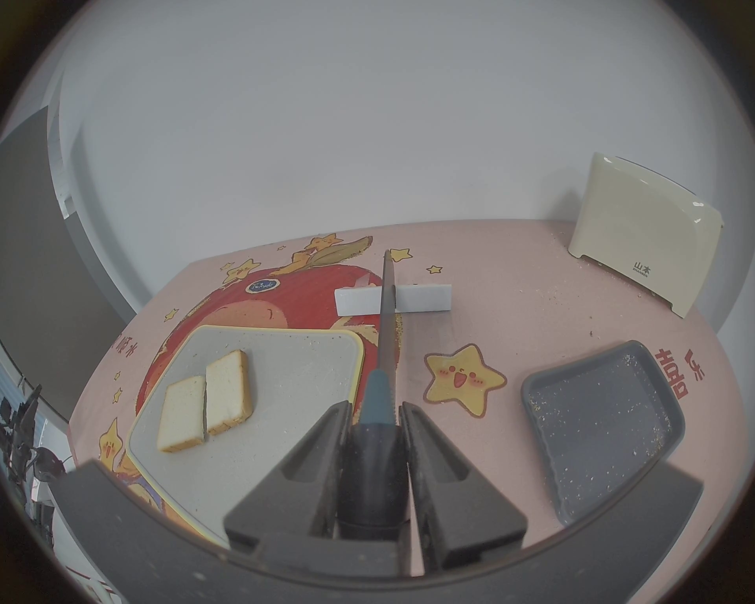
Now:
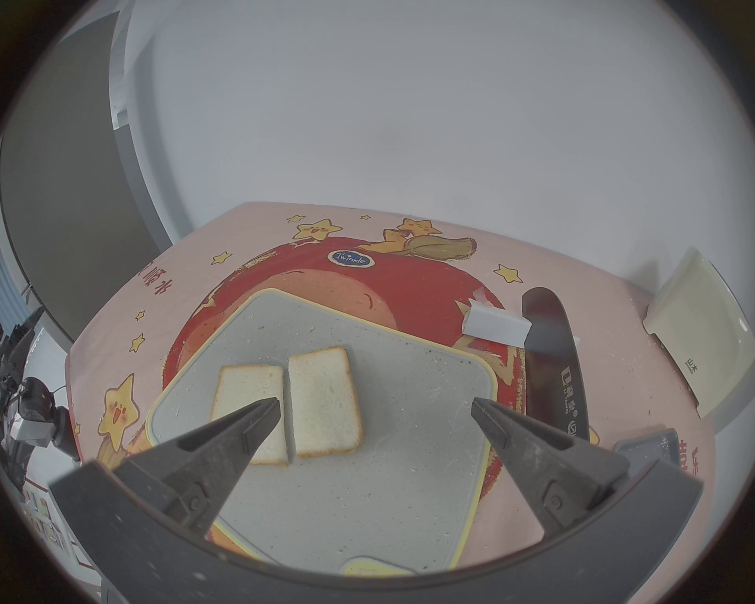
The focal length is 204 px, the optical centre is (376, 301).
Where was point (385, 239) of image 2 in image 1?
[292, 261]
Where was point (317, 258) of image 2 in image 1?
[238, 293]
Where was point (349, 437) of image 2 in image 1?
[236, 410]
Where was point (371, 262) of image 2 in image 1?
[277, 283]
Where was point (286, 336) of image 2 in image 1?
[210, 356]
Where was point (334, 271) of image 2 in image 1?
[248, 299]
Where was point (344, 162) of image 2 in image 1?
[253, 207]
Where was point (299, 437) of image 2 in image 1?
[208, 419]
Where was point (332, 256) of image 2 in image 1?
[248, 288]
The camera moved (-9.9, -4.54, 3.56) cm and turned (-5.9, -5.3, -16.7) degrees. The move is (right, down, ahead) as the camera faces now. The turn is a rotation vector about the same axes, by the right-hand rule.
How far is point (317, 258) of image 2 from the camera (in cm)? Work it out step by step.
Same point in image 1: (238, 293)
Lens distortion: too large to triangulate
Depth ≈ 27.0 cm
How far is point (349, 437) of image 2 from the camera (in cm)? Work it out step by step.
Same point in image 1: (236, 410)
Lens distortion: too large to triangulate
Depth ≈ 11.0 cm
